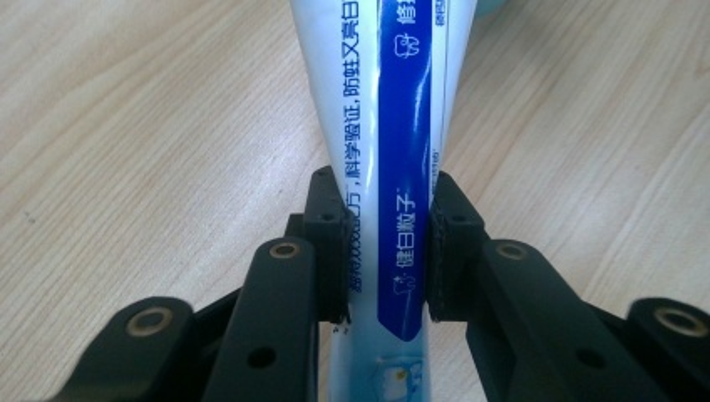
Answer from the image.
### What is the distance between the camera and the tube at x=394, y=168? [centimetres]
Approximately 9 cm.

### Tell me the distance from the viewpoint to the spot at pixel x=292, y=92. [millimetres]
Approximately 174 mm.

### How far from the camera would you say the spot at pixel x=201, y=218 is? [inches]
Approximately 7 in.

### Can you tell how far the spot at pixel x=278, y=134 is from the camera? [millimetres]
Approximately 172 mm.

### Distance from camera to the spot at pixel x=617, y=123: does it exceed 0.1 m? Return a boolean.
True

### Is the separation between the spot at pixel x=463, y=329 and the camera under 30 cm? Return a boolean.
True

